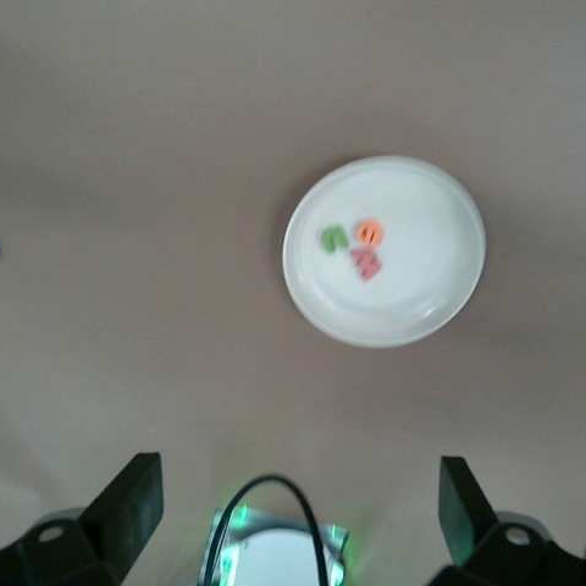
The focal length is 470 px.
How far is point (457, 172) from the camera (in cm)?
45.3
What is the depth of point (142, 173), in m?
0.452
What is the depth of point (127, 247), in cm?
48.6
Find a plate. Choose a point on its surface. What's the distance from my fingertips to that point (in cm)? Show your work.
Where the fingertips would meet: at (305, 466), depth ≈ 16.4 cm
Plate: at (383, 255), depth ≈ 48.7 cm
Ahead = object depth − fingertip depth = 48.7 − 16.4 = 32.3 cm
Right of the fingertips ≈ 6.0 cm
Down from the fingertips ≈ -10.0 cm
Total distance = √(ahead² + right² + down²) = √(32.3² + 6.0² + (-10.0)²) = 34.3 cm
